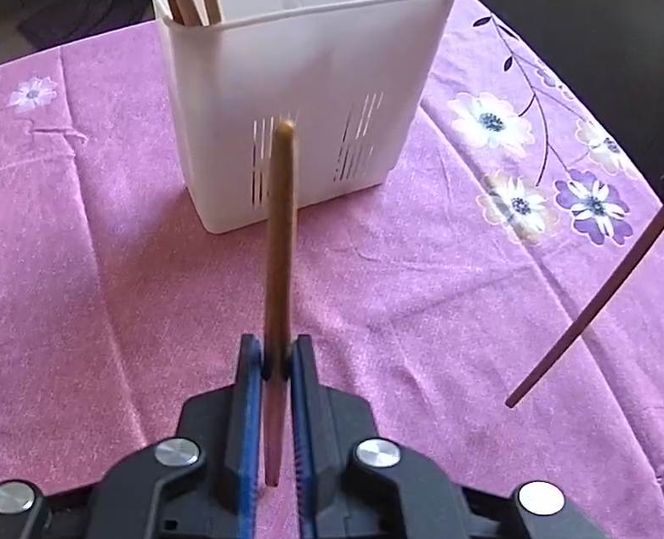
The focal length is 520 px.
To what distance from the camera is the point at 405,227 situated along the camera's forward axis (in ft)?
1.112

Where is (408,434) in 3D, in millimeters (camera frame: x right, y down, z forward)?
(43, 89, 273)

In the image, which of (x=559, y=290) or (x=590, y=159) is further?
(x=590, y=159)

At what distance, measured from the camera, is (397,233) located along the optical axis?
13.25 inches

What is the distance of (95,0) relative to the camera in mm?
1503

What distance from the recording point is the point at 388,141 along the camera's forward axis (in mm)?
308

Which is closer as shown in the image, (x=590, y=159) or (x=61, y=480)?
(x=61, y=480)

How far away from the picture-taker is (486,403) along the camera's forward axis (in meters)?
0.287

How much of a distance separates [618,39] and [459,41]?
1.262ft

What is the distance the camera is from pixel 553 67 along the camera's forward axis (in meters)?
0.767

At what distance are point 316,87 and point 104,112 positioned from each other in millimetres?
206

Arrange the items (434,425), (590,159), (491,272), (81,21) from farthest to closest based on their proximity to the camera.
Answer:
1. (81,21)
2. (590,159)
3. (491,272)
4. (434,425)

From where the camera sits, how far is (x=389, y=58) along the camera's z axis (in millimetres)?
240

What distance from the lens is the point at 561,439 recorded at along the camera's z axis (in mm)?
281

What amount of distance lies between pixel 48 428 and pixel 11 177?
185 millimetres

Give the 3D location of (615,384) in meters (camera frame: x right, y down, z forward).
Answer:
(0.186, 0.078, 0.302)

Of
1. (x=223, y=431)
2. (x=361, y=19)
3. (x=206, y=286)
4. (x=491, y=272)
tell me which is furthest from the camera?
(x=491, y=272)

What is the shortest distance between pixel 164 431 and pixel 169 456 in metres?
0.194

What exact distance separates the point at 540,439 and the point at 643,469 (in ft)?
0.273

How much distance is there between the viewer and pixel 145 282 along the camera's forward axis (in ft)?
0.965

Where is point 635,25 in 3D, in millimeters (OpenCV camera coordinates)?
(454, -336, 607)

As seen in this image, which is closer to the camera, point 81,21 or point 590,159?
point 590,159

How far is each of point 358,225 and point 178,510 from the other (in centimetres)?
27.4
